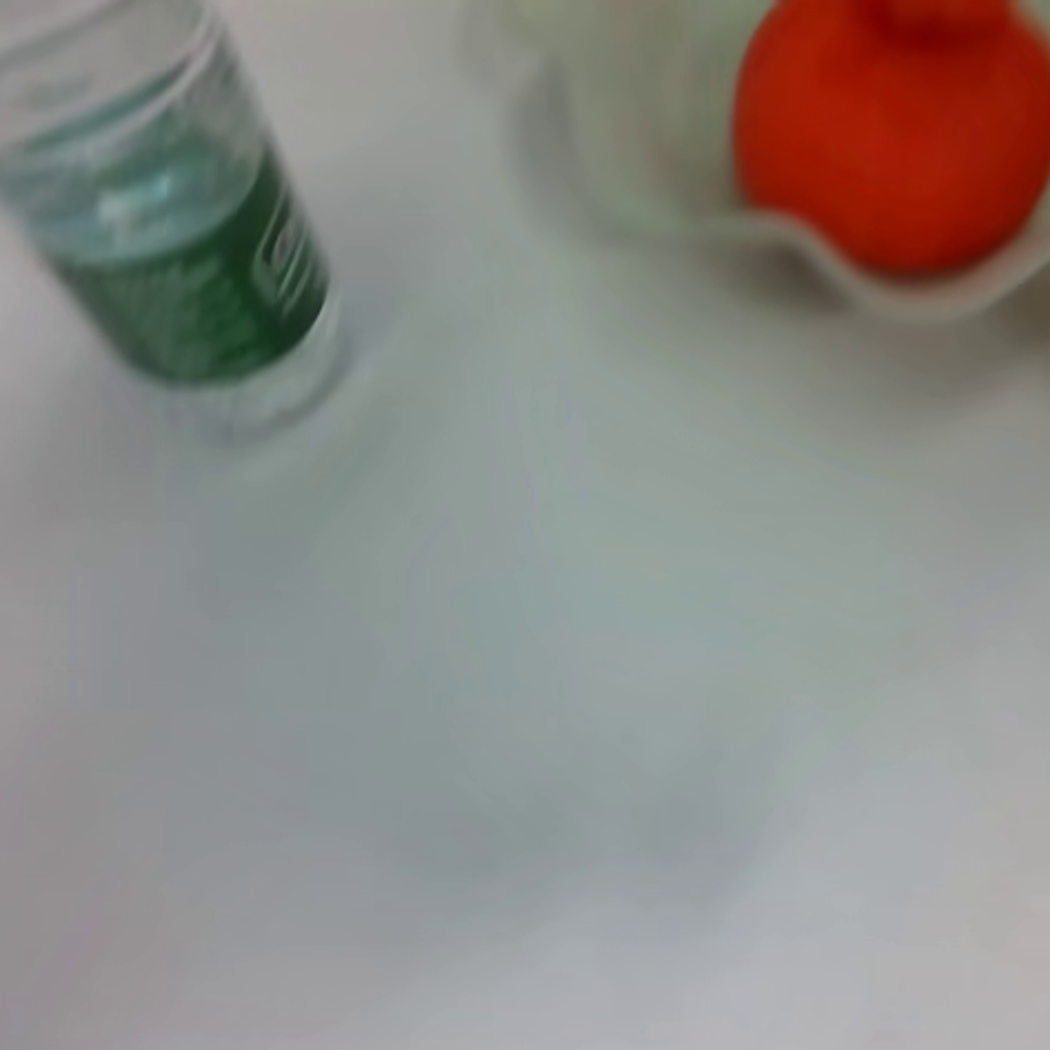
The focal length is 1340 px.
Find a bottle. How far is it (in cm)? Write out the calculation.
Pixel: (169, 220)
Endpoints: (30, 239), (271, 136)
Span in pixels = √((271 - 30)² + (239 - 136)²) = 262 px
Real span ≈ 5.4 cm
Depth = focal length × real span / span in pixels = 1340 × 5.4 / 262 = 27.6 cm
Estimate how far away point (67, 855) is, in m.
0.317
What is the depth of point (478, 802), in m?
0.316
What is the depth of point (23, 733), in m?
0.330
